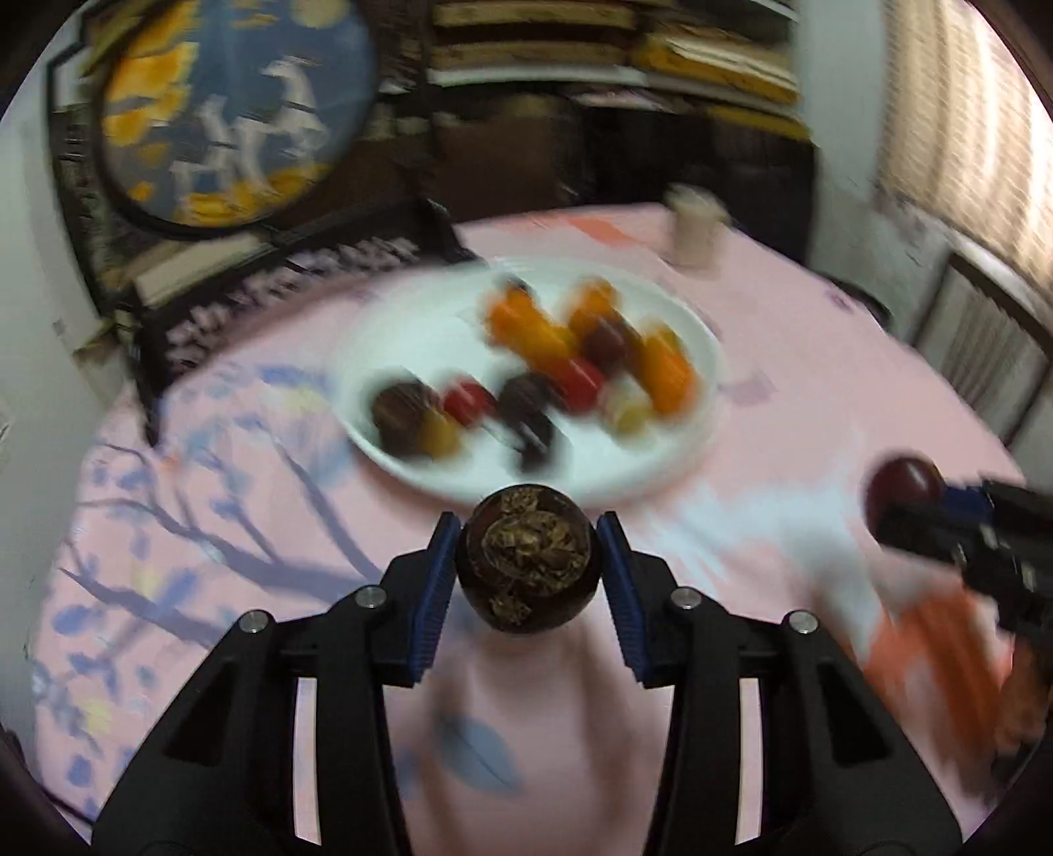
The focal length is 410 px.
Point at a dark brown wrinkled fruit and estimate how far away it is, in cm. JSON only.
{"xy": [528, 558], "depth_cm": 9.7}
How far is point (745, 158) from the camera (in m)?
1.37
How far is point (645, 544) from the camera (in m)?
0.18
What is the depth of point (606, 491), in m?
0.17
